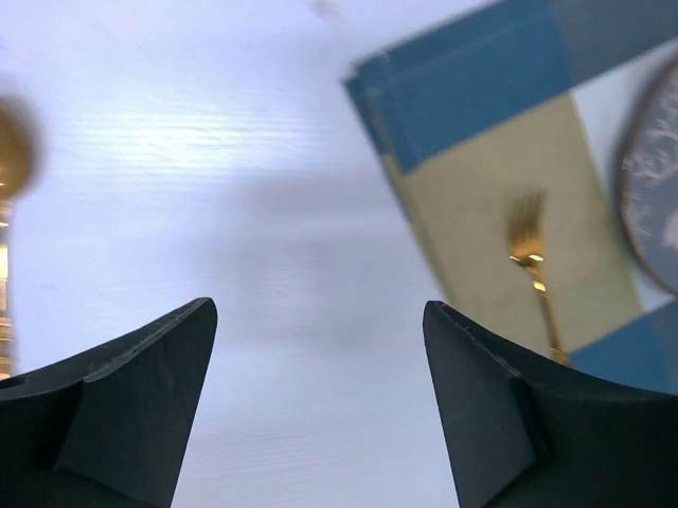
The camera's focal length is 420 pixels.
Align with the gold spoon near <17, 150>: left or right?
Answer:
left
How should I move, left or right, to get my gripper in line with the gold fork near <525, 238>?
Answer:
right
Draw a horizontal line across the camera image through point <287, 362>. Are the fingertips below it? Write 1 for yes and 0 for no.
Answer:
0
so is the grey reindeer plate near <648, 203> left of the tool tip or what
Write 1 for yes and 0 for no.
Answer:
0
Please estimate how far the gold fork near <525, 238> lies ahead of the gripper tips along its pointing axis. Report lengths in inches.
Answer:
approx. 5.1 inches
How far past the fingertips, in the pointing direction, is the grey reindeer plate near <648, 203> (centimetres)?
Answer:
approx. 15.5 centimetres
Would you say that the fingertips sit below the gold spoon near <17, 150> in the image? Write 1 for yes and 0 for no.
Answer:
1
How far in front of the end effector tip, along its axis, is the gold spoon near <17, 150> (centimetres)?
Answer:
approx. 11.7 centimetres
